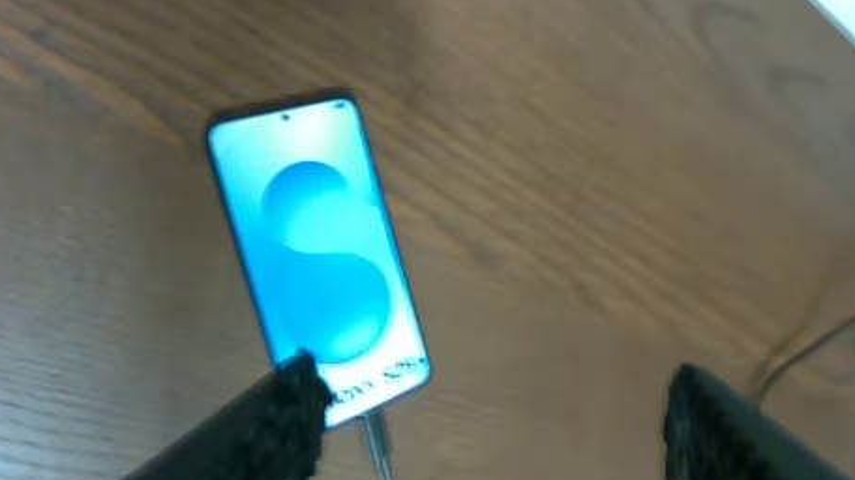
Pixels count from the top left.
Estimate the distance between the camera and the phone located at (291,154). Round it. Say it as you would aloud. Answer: twelve inches
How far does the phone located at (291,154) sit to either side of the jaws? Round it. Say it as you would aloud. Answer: left four inches
